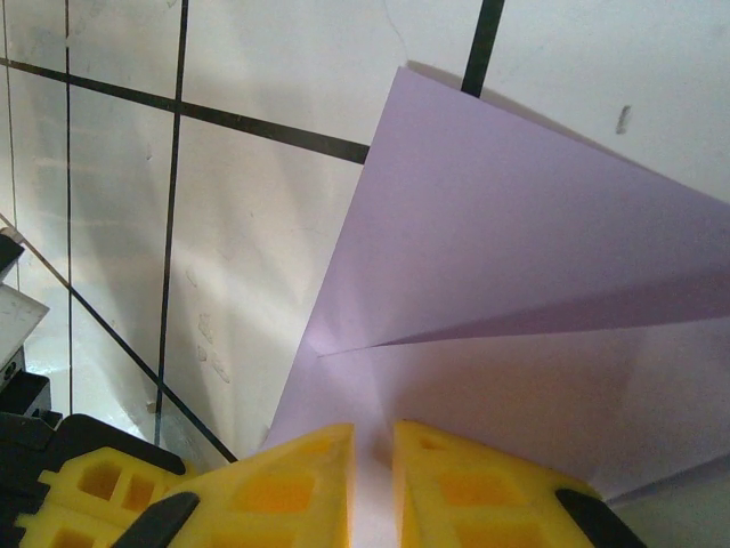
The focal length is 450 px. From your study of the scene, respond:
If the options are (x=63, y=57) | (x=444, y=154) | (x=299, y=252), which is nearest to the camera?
(x=444, y=154)

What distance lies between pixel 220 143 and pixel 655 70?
0.10 m

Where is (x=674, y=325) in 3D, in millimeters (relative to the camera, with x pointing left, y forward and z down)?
(-42, 61, 6)

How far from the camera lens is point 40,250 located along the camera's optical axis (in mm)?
256

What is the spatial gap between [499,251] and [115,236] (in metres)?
0.16

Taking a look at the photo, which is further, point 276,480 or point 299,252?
point 299,252

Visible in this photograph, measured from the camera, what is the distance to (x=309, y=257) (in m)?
0.11

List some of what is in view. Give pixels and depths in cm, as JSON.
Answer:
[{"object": "paper", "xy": [513, 252], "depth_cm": 7.4}]

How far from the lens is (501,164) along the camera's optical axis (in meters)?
0.07

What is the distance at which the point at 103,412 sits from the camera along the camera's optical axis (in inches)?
8.58

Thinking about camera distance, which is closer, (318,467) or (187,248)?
(318,467)

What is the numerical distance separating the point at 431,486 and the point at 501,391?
2.2 centimetres

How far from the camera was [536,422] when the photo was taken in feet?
0.25

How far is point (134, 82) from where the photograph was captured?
15.6 centimetres

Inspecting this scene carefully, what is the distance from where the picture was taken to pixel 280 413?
122 millimetres

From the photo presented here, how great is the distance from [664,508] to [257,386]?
0.319 ft

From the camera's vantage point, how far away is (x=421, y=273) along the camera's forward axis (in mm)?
87

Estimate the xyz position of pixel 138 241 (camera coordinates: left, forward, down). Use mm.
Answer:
(85, 168, -14)
